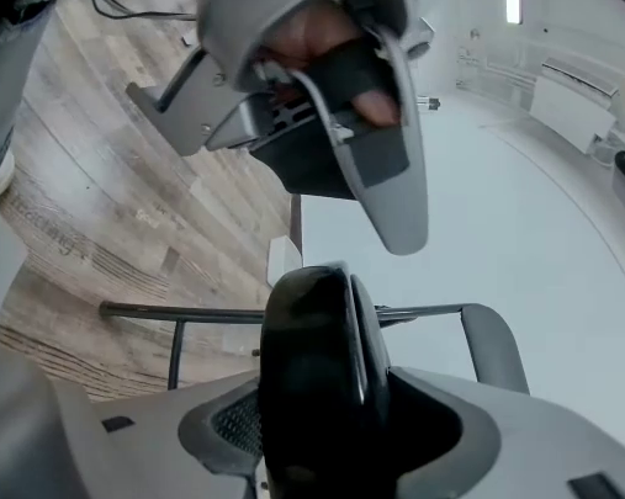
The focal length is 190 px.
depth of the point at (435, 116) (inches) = 66.7
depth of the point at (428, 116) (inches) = 68.0
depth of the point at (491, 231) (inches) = 29.9
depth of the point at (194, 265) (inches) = 18.1
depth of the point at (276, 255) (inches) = 33.1
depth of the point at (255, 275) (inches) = 28.3
